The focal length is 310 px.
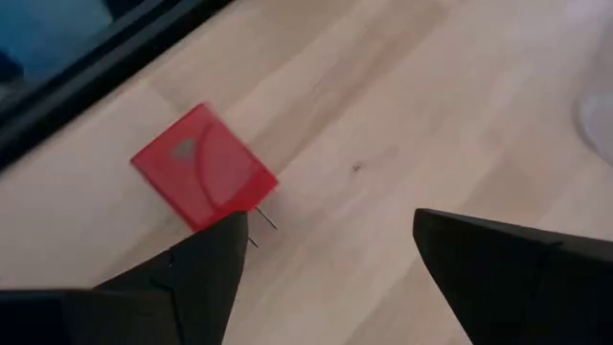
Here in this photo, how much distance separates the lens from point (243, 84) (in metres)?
0.185

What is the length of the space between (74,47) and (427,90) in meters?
0.211

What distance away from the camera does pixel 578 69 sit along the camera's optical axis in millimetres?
226

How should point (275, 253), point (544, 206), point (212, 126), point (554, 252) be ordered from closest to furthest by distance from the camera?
point (554, 252)
point (212, 126)
point (275, 253)
point (544, 206)

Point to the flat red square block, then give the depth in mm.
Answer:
[203,168], 149 mm

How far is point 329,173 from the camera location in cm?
18.6

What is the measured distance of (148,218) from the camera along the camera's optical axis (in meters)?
0.166

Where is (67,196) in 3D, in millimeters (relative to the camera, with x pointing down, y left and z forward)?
(13, 125, 162)

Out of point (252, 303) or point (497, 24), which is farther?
point (497, 24)

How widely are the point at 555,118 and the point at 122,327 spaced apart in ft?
0.894

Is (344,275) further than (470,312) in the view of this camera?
Yes

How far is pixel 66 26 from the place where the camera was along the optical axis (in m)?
0.172

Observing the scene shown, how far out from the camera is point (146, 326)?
5.0 cm

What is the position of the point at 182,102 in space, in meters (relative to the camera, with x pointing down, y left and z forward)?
(-0.040, 0.071, 0.178)

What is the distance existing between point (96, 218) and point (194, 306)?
5.06 inches

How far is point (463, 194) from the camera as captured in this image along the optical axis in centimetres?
19.8

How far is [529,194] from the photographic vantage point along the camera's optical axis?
0.675 feet

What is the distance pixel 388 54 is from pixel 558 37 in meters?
0.136
